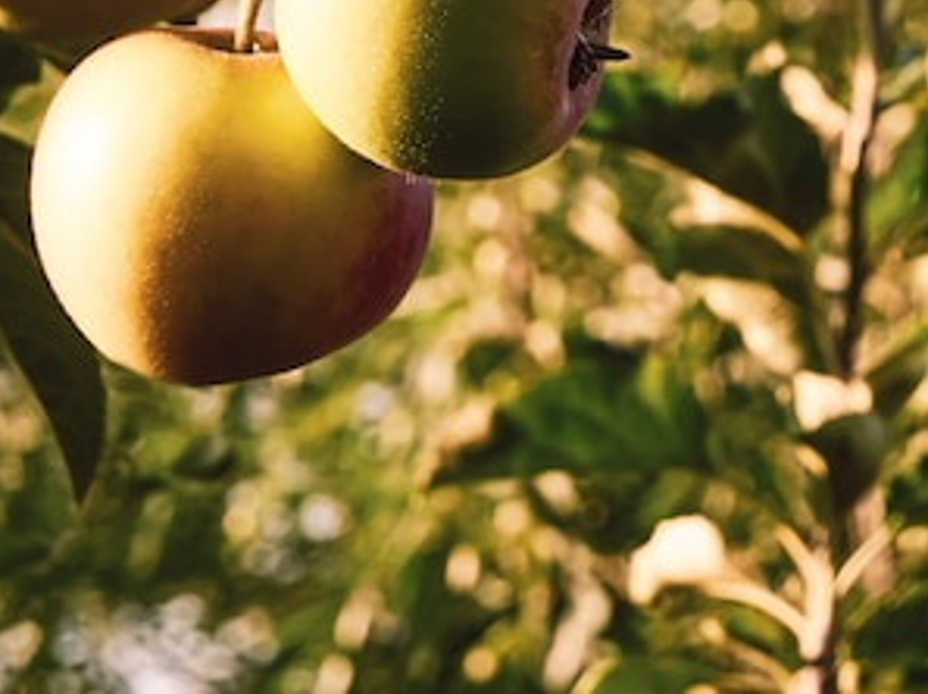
At what distance from the camera does the apple @ (214,214) appear? Reply in plain English.

61.3cm or so.

At what distance from the camera does the fruit cluster @ (298,110) appear? Reply in plain English.

61.8cm or so.

At what distance from the camera does the point at (501,142) appear? Reply in plain English.

58.2cm or so.

At what distance from the camera does the point at (101,132) appear? Reply in plain English.

62.3cm or so.

At what distance from the camera does the point at (663,423) appear? Reply in plain English.

94.9cm or so.

At what distance from the camera does the point at (235,139) appear? Reply in plain English.

61.5cm or so.

